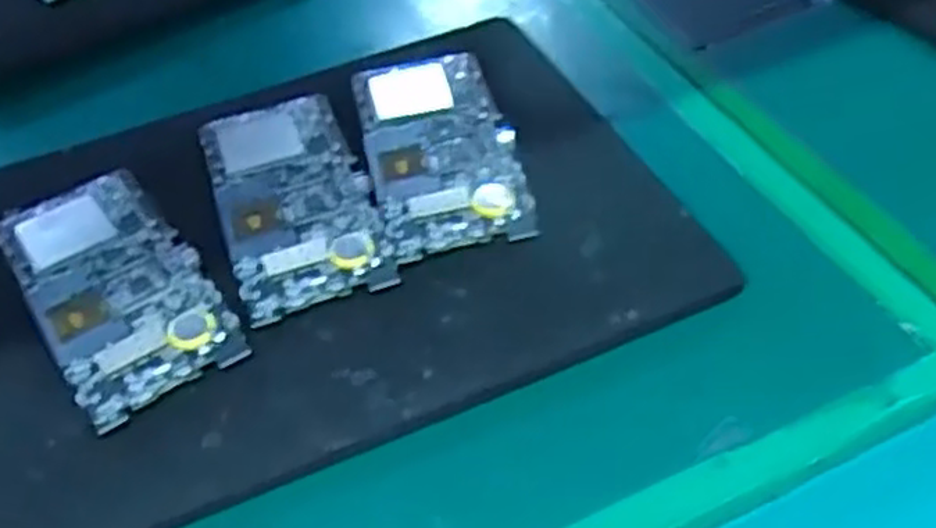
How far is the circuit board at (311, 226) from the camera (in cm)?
47.6
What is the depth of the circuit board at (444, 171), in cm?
49.8
